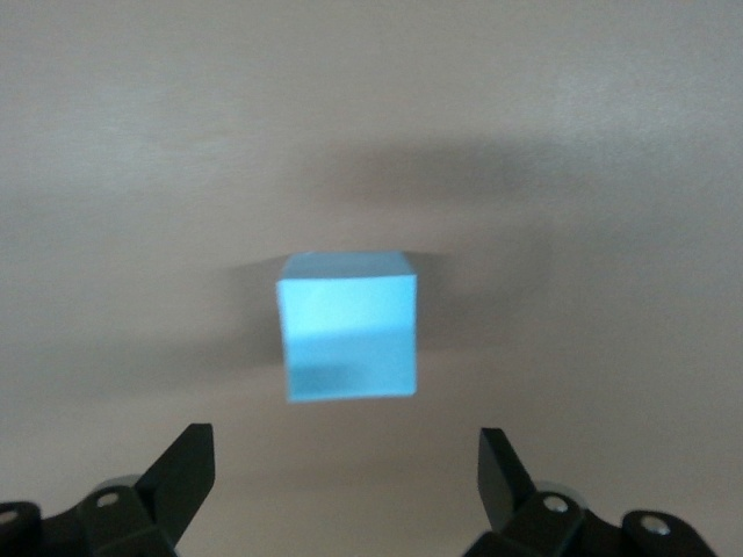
Need depth of the blue block located at x=348, y=328 from the camera. (in inches)
8.2 inches
How wide do my fingers need to spread to hold the blue block located at x=348, y=328, in inches?
2.5 inches
